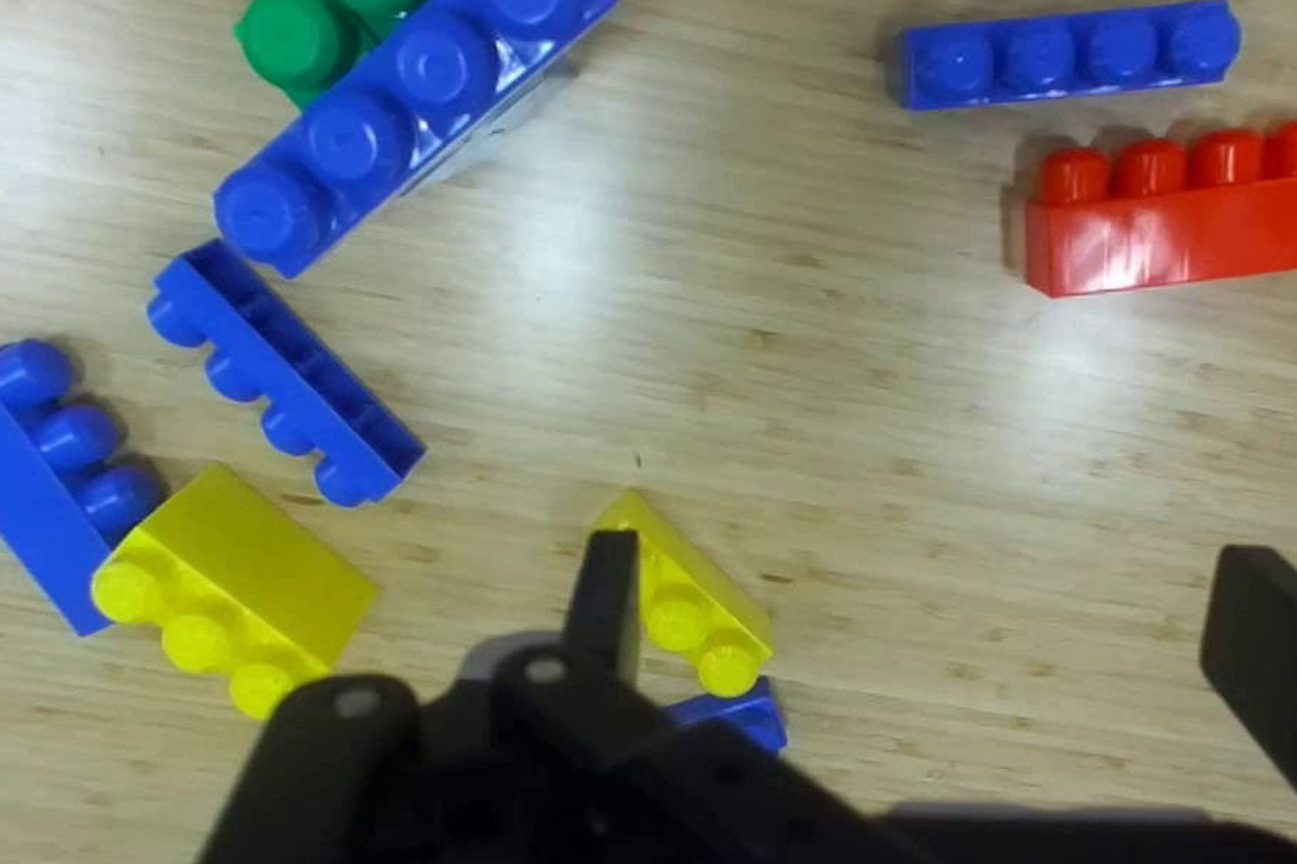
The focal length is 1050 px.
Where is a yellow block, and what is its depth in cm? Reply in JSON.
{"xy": [223, 574], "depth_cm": 42.1}
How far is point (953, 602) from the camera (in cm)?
51.7
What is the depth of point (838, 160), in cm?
44.6
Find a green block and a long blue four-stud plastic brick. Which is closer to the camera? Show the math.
Green block: at (313, 25), depth ≈ 28.1 cm
Long blue four-stud plastic brick: at (217, 304), depth ≈ 42.5 cm
Comparison: 28.1 < 42.5
Answer: green block
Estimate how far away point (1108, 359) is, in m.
0.48
